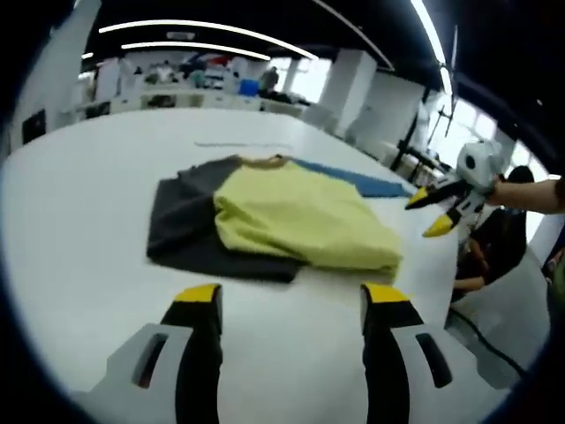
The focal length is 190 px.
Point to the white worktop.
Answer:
(79, 203)

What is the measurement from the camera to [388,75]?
11.239ft

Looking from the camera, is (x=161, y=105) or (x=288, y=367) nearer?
(x=288, y=367)

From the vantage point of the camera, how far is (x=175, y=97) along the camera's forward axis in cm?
331.7

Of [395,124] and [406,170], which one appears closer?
[406,170]

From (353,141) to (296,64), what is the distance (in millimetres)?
3453

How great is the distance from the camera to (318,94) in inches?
171.24

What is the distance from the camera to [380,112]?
3.849 meters

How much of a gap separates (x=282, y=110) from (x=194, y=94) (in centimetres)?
129.5

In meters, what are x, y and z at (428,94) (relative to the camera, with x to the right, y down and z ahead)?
(0.754, -0.619, 0.665)

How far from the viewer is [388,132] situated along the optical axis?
150.03 inches

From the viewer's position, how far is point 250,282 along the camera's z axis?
0.165m

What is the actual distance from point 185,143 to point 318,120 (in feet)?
8.083

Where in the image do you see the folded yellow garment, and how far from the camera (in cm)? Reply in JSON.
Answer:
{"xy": [300, 221], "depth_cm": 22.3}

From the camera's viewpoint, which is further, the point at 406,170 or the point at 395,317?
the point at 406,170

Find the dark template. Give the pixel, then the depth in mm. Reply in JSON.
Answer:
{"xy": [180, 216], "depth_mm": 186}

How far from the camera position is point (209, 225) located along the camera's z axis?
201 mm

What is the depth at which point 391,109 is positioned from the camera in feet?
11.933

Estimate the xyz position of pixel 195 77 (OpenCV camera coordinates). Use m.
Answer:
(-2.693, -3.727, 3.886)

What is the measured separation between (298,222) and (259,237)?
52 mm
